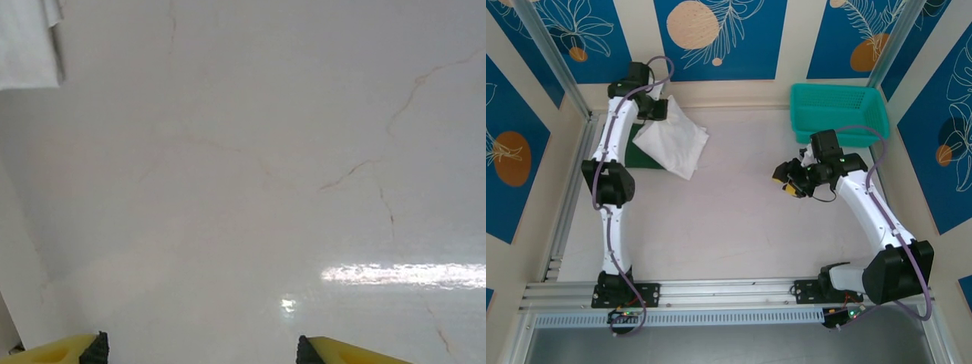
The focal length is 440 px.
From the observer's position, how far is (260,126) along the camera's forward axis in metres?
0.28

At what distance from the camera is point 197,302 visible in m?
0.38

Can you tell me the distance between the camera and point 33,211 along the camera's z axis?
0.51 metres

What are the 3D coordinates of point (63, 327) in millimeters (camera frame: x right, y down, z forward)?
(-245, 199, 565)

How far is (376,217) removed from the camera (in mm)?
256

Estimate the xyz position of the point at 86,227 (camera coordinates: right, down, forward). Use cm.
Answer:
(-16.5, 4.8, 44.5)

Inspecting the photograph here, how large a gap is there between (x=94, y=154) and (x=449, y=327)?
31.2 cm

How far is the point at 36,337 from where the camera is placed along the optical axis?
63.9cm

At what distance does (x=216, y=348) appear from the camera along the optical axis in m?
0.38

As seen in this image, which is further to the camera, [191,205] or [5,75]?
[5,75]

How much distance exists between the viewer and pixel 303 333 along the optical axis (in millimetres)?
315

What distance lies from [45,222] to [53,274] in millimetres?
74

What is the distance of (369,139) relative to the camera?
9.63 inches

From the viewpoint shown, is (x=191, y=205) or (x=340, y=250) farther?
(x=191, y=205)

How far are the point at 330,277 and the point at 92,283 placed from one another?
30.2 cm

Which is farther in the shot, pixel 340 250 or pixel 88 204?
pixel 88 204

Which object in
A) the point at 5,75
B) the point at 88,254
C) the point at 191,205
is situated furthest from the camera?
the point at 88,254

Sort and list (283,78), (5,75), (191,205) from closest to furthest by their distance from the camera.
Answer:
(283,78) < (191,205) < (5,75)

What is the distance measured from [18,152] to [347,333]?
40.7cm

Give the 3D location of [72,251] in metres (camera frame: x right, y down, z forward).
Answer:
(-0.197, 0.081, 0.483)

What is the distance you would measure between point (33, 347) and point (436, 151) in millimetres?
678

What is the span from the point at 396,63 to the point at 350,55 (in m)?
0.02

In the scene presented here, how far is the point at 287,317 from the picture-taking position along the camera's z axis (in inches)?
12.57
